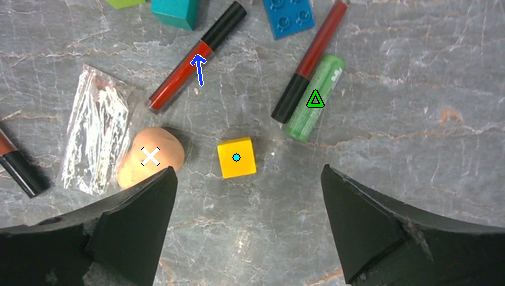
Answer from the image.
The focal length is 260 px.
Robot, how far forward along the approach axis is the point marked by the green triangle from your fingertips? 6.5cm
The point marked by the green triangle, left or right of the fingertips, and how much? 4.9cm to the right
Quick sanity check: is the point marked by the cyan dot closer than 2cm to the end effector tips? No
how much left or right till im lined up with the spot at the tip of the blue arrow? 3.9cm to the left
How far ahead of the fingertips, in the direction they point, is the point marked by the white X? 2.2cm
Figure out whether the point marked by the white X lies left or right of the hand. Left
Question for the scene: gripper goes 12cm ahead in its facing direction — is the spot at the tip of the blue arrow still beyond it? No
